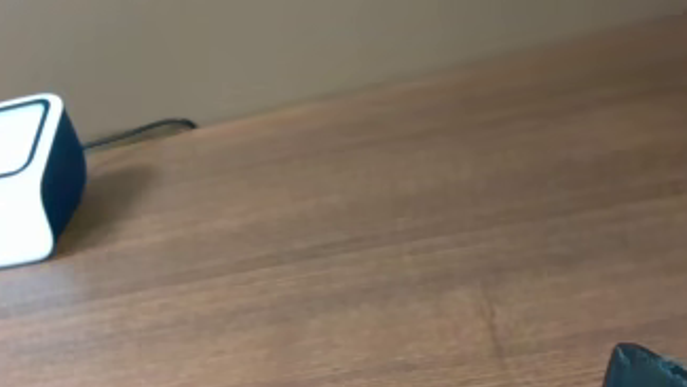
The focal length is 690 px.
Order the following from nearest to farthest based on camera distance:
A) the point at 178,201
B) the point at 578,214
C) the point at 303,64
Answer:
1. the point at 578,214
2. the point at 178,201
3. the point at 303,64

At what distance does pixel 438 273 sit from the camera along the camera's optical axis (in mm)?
396

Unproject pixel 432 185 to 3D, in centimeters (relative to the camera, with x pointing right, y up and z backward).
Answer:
(5.8, 0.7, -47.2)

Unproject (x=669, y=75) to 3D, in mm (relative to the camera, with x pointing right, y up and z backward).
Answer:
(240, 89, -528)

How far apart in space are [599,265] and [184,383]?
22.4 centimetres

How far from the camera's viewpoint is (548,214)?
0.420 meters

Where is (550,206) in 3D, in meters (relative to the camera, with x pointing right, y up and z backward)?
(0.122, -0.006, -0.426)

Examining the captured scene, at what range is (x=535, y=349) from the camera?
13.28 inches

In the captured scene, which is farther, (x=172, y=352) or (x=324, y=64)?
(x=324, y=64)

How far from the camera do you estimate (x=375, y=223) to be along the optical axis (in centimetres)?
44.7

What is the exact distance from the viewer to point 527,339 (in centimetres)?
34.4

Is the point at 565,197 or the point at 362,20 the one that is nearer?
the point at 565,197

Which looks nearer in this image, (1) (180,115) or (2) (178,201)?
(2) (178,201)

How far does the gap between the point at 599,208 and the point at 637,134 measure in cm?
8.8

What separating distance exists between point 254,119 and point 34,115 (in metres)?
0.194

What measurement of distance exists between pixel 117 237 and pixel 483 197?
26.1cm

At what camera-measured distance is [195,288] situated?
430mm

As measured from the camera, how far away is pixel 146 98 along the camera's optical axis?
61.7 cm

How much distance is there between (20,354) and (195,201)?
0.165 meters

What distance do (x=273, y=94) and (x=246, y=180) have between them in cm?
12.5

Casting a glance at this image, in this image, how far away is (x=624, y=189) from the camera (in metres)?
0.425

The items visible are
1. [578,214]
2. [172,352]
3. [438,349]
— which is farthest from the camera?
[578,214]

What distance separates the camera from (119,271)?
1.519 feet
